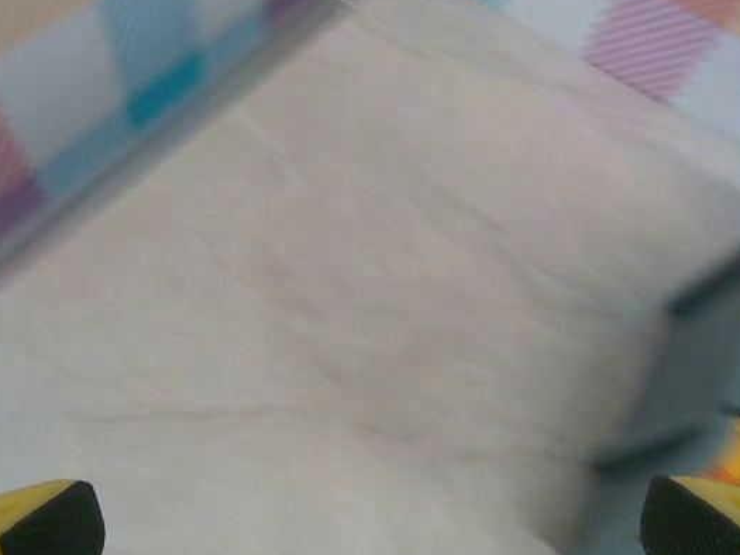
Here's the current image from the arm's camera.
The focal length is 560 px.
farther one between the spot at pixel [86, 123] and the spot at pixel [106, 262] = The spot at pixel [86, 123].
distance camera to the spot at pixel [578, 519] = 31.3 cm.
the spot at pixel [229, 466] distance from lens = 29.7 cm.
